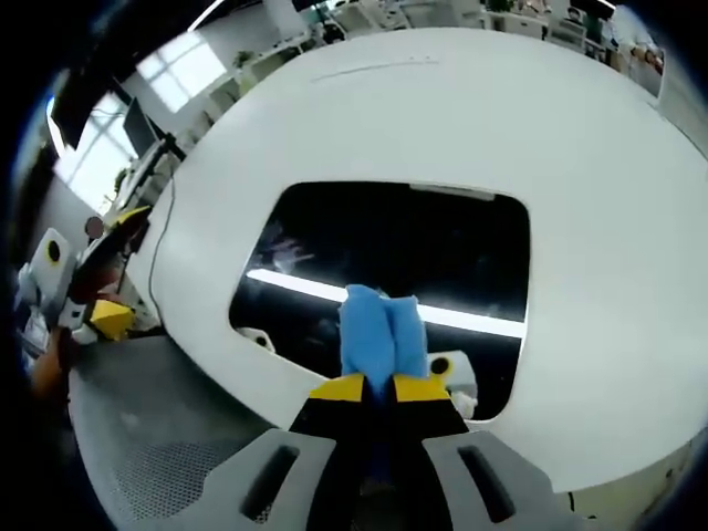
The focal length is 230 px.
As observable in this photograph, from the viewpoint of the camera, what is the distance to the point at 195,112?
9.177 feet

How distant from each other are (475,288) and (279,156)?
0.285 m

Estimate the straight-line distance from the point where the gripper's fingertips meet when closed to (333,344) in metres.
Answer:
0.038

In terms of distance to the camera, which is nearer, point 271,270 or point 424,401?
point 424,401

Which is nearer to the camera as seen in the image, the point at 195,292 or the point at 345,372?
the point at 345,372

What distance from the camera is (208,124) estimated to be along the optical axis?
3.177 m

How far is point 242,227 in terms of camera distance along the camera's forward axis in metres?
0.233

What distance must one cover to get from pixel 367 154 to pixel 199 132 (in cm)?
513.9

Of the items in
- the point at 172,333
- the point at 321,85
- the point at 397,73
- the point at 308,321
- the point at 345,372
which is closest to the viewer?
the point at 345,372

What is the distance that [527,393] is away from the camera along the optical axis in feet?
0.330

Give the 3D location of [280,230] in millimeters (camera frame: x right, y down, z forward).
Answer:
(-79, -37, 203)

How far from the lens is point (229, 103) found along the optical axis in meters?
3.053

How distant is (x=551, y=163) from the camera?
15.3 centimetres

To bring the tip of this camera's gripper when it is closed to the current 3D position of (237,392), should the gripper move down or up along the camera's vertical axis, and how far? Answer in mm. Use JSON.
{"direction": "down", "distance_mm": 46}

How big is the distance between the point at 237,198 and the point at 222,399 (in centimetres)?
24.1

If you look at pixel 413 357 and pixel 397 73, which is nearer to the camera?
pixel 413 357

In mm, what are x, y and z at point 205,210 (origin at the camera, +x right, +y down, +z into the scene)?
(-249, -93, 289)

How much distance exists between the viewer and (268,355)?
0.159 m

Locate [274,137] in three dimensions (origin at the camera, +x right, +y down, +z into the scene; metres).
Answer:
(-0.147, -0.214, 0.309)

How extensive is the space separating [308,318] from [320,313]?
0.033 feet

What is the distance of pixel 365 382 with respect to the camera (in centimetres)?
9.7

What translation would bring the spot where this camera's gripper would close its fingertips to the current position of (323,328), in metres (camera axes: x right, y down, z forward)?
(-0.040, -0.017, 0.024)

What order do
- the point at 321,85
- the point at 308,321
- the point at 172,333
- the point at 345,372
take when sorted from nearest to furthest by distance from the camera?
the point at 345,372 < the point at 308,321 < the point at 172,333 < the point at 321,85

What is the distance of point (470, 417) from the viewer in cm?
10.3

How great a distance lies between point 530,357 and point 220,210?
365 millimetres

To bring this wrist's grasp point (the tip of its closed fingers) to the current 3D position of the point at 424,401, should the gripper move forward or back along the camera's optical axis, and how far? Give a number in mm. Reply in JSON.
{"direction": "back", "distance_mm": 49}

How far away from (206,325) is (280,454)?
0.203 meters
